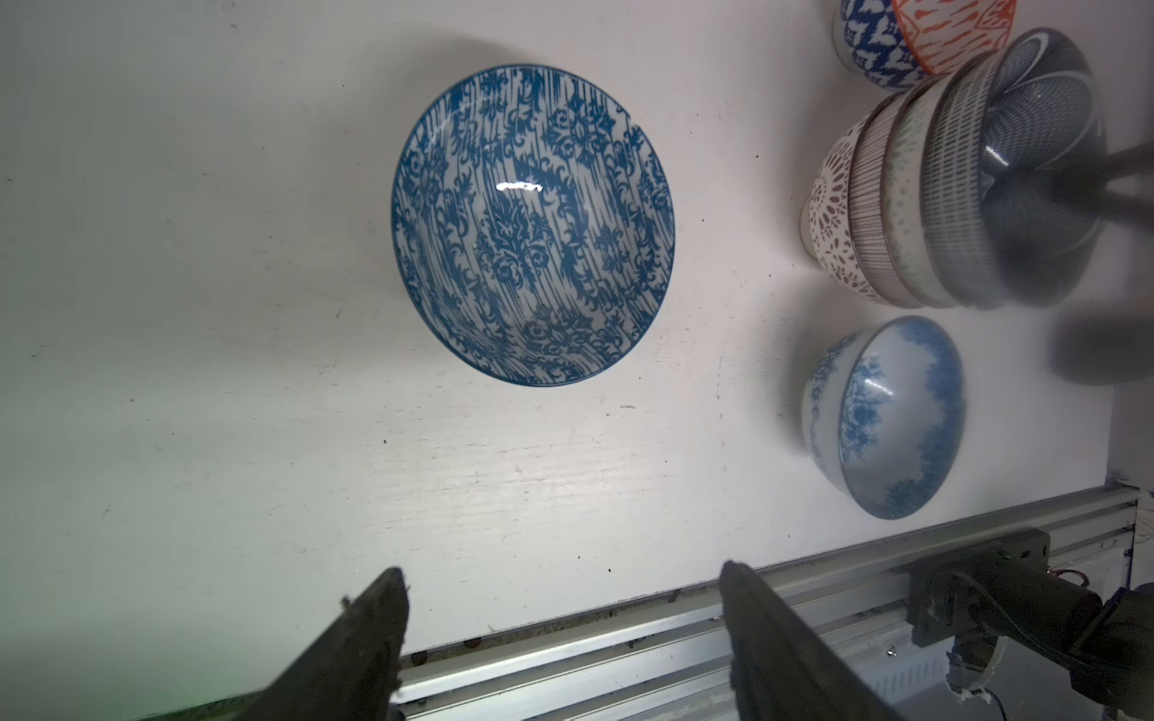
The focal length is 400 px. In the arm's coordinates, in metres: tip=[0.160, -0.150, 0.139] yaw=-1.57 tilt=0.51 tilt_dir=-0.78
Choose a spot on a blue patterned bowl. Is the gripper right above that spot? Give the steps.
Blue patterned bowl: at (535, 206)
Where the gripper would land: (481, 430)
Offset right in the image ≈ 0.029 m
Offset up in the image ≈ 0.109 m
Image right, in the arm's axes = (cos(yaw), sin(yaw)) = (cos(-1.57), sin(-1.57)) = (0.001, -1.000)
Image up, in the arm's axes = (-sin(yaw), cos(yaw)) = (1.000, 0.001)
Move = offset right * image right + offset up * image up = 0.029 * (0.001, -1.000) + 0.109 * (1.000, 0.001) = (0.109, -0.029) m
Goal = tip + move = (0.160, -0.150) + (0.109, -0.029) = (0.269, -0.179) m
Distance to move = sqrt(0.109^2 + (-0.029)^2) = 0.113 m
Lined up (within 0.02 m)? 0.113 >= 0.02, so no
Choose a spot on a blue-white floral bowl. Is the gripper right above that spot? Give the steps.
Blue-white floral bowl: at (883, 404)
Where the gripper would land: (481, 430)
Offset right in the image ≈ 0.287 m
Offset up in the image ≈ -0.005 m (as if seen from straight overhead; perspective puts the point's pixel above the landing spot)
Image right, in the arm's axes = (cos(yaw), sin(yaw)) = (cos(-1.57), sin(-1.57)) = (0.001, -1.000)
Image up, in the arm's axes = (-sin(yaw), cos(yaw)) = (1.000, 0.001)
Move = offset right * image right + offset up * image up = 0.287 * (0.001, -1.000) + (-0.005) * (1.000, 0.001) = (-0.005, -0.287) m
Goal = tip + move = (0.160, -0.150) + (-0.005, -0.287) = (0.155, -0.437) m
Distance to move = sqrt((-0.005)^2 + (-0.287)^2) = 0.287 m
Lined up (within 0.02 m)? 0.287 >= 0.02, so no
